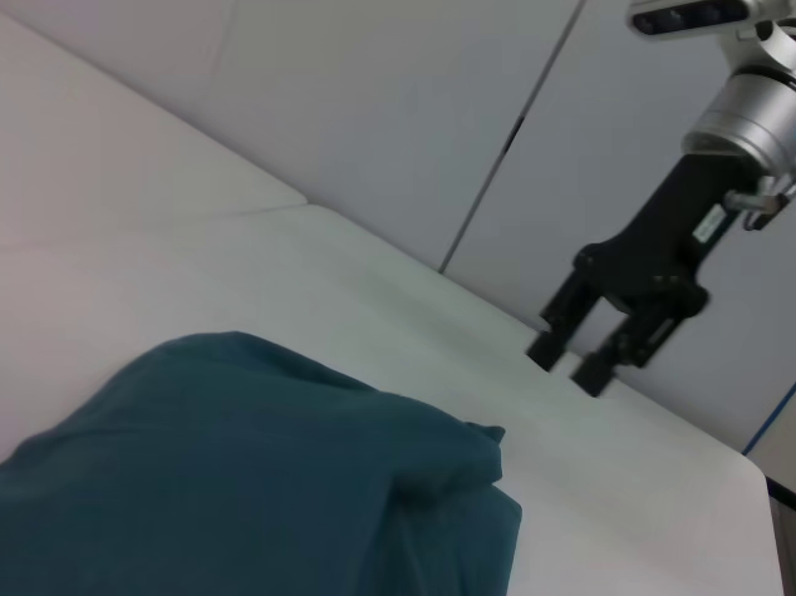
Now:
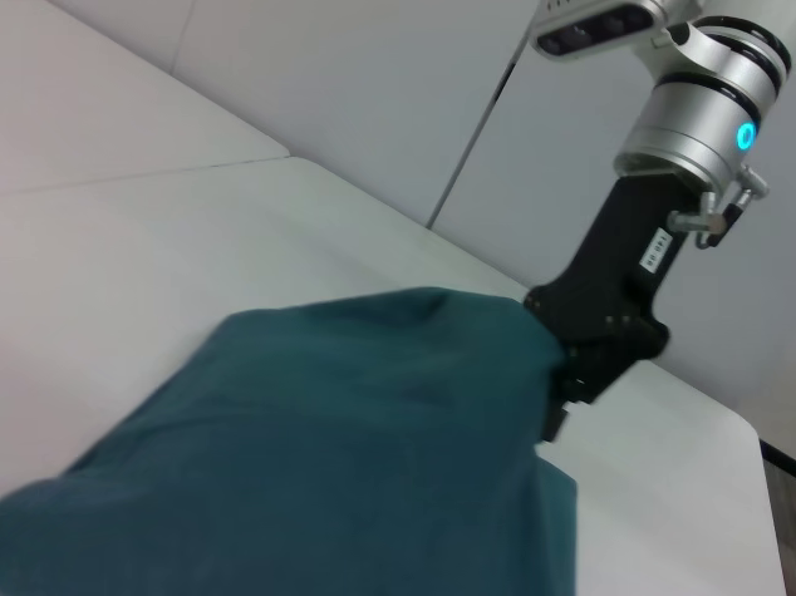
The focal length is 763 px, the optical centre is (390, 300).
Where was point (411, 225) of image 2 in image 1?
[421, 268]
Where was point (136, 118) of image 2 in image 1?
[162, 168]
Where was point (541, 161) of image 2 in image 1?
[550, 209]
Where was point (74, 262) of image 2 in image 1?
[105, 307]
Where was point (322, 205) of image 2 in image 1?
[338, 250]
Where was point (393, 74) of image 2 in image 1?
[407, 126]
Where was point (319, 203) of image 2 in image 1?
[335, 249]
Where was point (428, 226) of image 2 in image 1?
[440, 271]
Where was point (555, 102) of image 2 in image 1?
[563, 153]
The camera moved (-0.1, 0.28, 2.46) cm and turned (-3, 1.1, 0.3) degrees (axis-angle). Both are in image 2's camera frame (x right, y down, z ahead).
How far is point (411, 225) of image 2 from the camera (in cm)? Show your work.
Match in image 1: (421, 268)
Lens distortion: small
Without the rotation = (421, 268) rotated by (3, -1.1, -0.3) degrees = (406, 228)
Shift in x = 406 - 411 = -5 px, too small to triangulate
Estimated depth: about 86.2 cm
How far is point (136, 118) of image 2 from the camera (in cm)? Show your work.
Match in image 1: (162, 168)
Lens distortion: small
Without the rotation = (162, 168) rotated by (3, -1.1, -0.3) degrees = (143, 127)
Shift in y = 127 - 118 = 9 px, too small to triangulate
Estimated depth: about 76.6 cm
